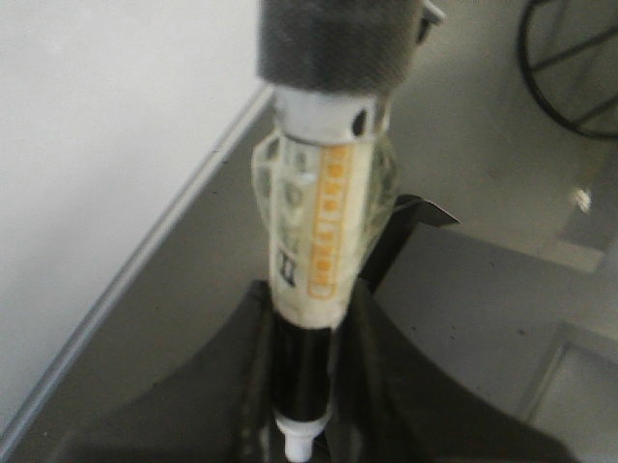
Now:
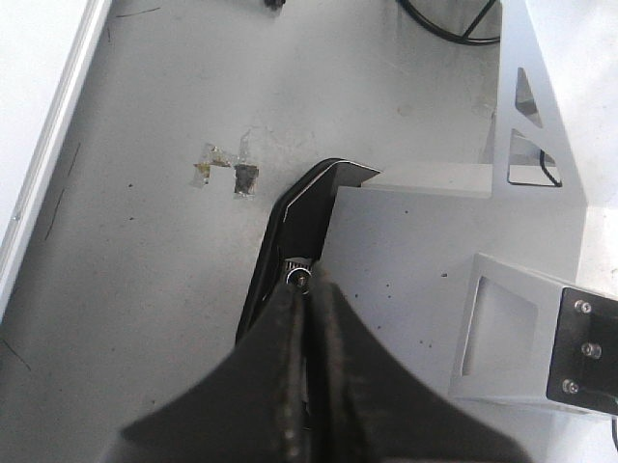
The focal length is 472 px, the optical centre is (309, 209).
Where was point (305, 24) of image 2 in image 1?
[428, 66]
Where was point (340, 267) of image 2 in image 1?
[402, 296]
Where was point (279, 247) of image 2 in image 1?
hidden
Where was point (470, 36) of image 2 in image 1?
[581, 125]
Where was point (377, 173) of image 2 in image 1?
[455, 221]
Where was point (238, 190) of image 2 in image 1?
hidden
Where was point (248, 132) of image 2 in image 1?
hidden
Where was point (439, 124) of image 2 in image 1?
[525, 198]
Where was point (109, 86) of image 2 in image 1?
hidden
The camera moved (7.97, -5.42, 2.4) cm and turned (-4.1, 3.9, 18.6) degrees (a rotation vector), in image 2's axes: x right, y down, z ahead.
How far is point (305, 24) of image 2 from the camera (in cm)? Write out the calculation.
Same point in image 1: (428, 66)
Lens distortion: small
Without the rotation = (428, 66) rotated by (4.1, -3.9, -18.6) degrees = (340, 5)
Parallax in x = 340 − 305 = 35 px
Pixels from centre = 340 − 309 = 31 px
Depth = (focal length × move right − pixels from centre × move ahead) / parallax = (472 × 7.97 − 31 × 2.4) / 35 = (3761.84 − 74.4) / 35 = 3687.44 / 35 = 105.4 cm
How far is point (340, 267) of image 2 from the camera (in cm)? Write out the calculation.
Same point in image 1: (402, 296)
Lens distortion: small
Without the rotation = (402, 296) rotated by (4.1, -3.9, -18.6) degrees = (386, 233)
Parallax in x = 386 − 340 = 46 px
Pixels from centre = 386 − 309 = 77 px
Depth = (focal length × move right − pixels from centre × move ahead) / parallax = (472 × 7.97 − 77 × 2.4) / 46 = (3761.84 − 184.8) / 46 = 3577.04 / 46 = 77.8 cm
